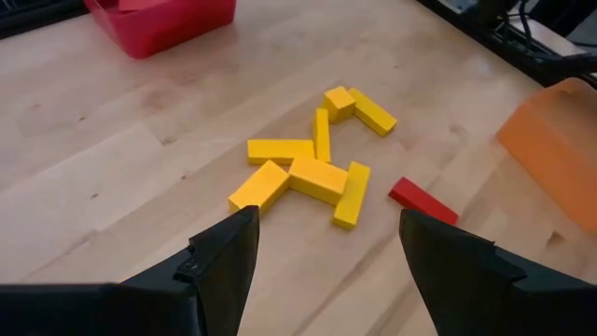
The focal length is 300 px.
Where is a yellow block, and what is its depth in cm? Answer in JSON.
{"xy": [318, 178], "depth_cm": 31.4}
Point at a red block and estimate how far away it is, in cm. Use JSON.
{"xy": [409, 195], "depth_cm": 33.8}
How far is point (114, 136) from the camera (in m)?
0.33
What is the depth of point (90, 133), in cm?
33.0
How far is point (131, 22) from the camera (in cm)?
34.7
